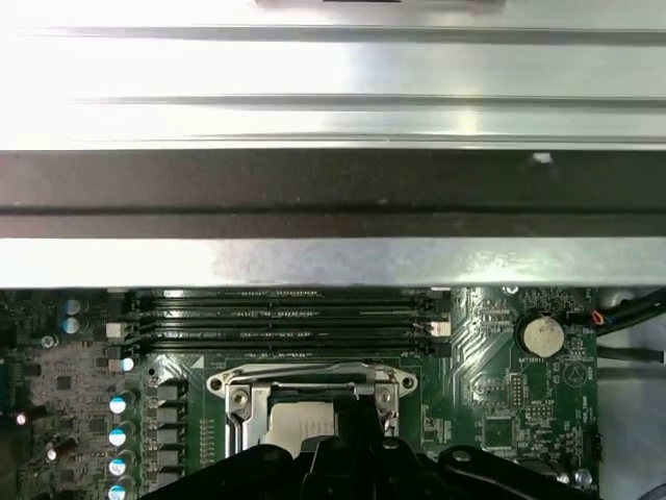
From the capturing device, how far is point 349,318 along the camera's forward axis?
0.202 meters

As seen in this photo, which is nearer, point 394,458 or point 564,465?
point 394,458

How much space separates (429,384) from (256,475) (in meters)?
0.125

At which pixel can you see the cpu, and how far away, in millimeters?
(298, 426), 194 millimeters

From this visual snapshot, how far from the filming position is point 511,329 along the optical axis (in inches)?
8.08

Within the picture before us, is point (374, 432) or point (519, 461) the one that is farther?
point (519, 461)

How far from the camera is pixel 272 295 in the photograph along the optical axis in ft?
0.660

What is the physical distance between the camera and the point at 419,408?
0.666ft

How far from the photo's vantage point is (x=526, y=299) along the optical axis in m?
0.206

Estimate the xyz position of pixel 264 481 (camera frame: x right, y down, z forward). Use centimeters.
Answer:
(-1.6, 5.4, 9.8)

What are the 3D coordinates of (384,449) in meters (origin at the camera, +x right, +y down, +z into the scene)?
(0.014, 0.053, 0.111)

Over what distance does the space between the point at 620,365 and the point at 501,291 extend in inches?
3.32

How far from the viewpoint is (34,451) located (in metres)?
0.199

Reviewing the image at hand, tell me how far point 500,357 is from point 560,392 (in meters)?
0.035

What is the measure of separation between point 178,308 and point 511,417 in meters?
0.173

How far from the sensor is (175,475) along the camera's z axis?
7.61 inches

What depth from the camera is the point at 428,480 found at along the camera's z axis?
3.69 inches

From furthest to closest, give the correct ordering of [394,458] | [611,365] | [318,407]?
[611,365], [318,407], [394,458]
